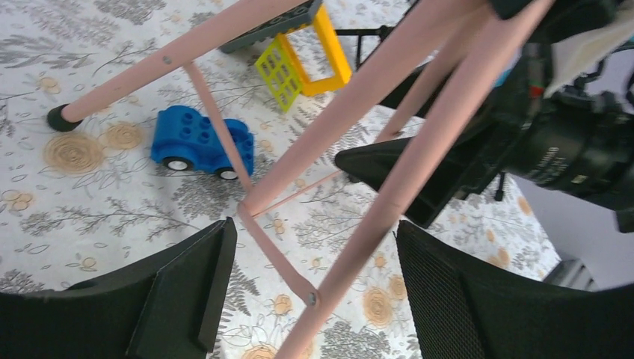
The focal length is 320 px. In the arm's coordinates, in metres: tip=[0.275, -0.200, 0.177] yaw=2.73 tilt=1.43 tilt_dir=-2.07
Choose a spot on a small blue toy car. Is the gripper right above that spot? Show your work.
Small blue toy car: at (188, 149)
Spot straight below the gripper: (215, 291)
Gap right in the picture ≈ -0.051 m
Gap up in the picture ≈ 0.110 m
Picture right, in the arm's axes = (cos(yaw), sin(yaw)) = (cos(2.73), sin(2.73)) = (-0.916, 0.400)
Picture up, in the arm's axes = (-sin(yaw), cos(yaw)) = (-0.400, -0.916)
Move = gap right × picture right + gap up × picture up = -0.051 × (-0.916, 0.400) + 0.110 × (-0.400, -0.916) = (0.003, -0.121) m
Goal = tip + move = (0.275, -0.200) + (0.003, -0.121) = (0.278, -0.321) m
Length of the move = √(0.003² + (-0.121)²) = 0.121 m
Lined up (within 0.02 m)? 0.121 ≥ 0.02, so no
